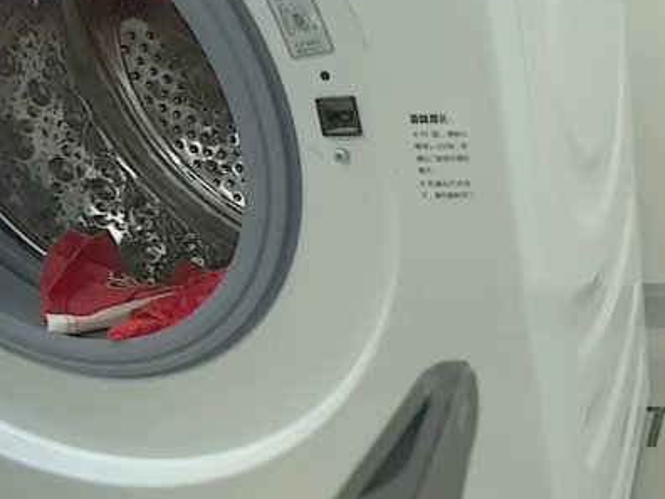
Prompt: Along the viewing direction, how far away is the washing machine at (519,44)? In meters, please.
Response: 0.46 m from the camera.

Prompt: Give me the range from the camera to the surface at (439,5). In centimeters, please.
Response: 42 cm from the camera.

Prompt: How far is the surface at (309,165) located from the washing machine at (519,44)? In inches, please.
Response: Approximately 5 in.

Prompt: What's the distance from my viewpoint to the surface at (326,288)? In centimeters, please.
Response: Roughly 53 cm.

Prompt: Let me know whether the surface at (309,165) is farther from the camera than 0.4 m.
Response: yes

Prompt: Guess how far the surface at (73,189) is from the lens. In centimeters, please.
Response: Its depth is about 71 cm.

